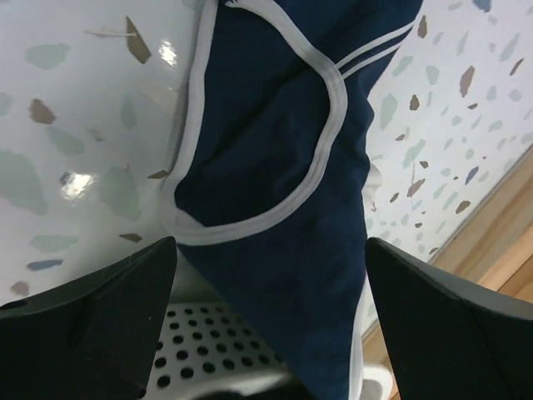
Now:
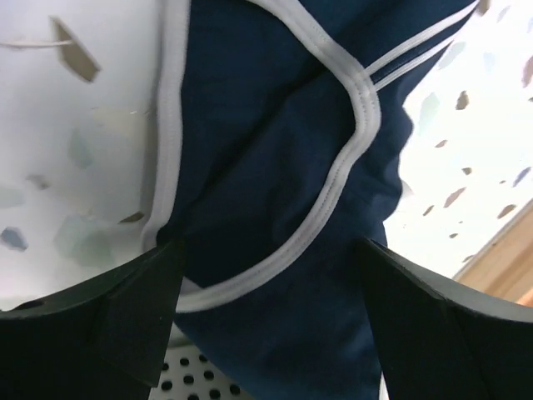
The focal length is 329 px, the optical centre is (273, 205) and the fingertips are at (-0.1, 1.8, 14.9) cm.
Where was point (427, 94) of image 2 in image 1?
[386, 94]
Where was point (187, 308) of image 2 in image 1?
[197, 242]
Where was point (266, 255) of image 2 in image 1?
[268, 208]
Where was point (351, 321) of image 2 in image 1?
[336, 262]
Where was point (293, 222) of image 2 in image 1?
[290, 184]
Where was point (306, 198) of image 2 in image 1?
[300, 167]
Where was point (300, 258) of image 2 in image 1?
[295, 212]
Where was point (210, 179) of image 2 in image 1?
[220, 145]
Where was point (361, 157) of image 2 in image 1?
[338, 135]
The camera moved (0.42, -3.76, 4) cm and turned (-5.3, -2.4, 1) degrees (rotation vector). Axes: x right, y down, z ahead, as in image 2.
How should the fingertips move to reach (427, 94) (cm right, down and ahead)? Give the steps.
In image 1: (386, 94)
Lens distortion: small
With the camera's turn undone = (386, 94) rotated by (5.3, 2.4, -1) degrees = (404, 55)
Parallax in y = 55 - 94 = -39 px
Pixels from centre = 55 - 205 = -150 px
Depth = (focal length * move down - pixels from centre * move ahead) / parallax = (329 * (-3.76) - (-150) * 4) / (-39) = (-1237.04 - (-600)) / (-39) = -637.04 / (-39) = 16.3 cm
Right of the camera = (x - centre x) * depth / focal length = (427 - 273) * 16.3 / 329 = 7.6 cm
Down from the camera = (y - centre y) * depth / focal length = (94 - 205) * 16.3 / 329 = -5.5 cm
From the fingertips = (right, down, depth) - fingertips = (7.6, -5.5, 16.3) - (-0.1, 1.8, 14.9) = (7.7, -7.3, 1.4) cm
Between the fingers? no
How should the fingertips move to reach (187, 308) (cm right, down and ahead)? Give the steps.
In image 1: (197, 242)
Lens distortion: small
With the camera's turn undone = (197, 242) rotated by (5.3, 2.4, -1) degrees = (212, 212)
Parallax in y = 212 - 308 = -96 px
Pixels from centre = 212 - 205 = 7 px
Depth = (focal length * move down - pixels from centre * move ahead) / parallax = (329 * (-3.76) - 7 * 4) / (-96) = (-1237.04 - 28) / (-96) = -1265.04 / (-96) = 13.2 cm
Right of the camera = (x - centre x) * depth / focal length = (187 - 273) * 13.2 / 329 = -3.5 cm
Down from the camera = (y - centre y) * depth / focal length = (308 - 205) * 13.2 / 329 = 4.1 cm
From the fingertips = (right, down, depth) - fingertips = (-3.5, 4.1, 13.2) - (-0.1, 1.8, 14.9) = (-3.4, 2.3, -1.7) cm
Between the fingers? maybe
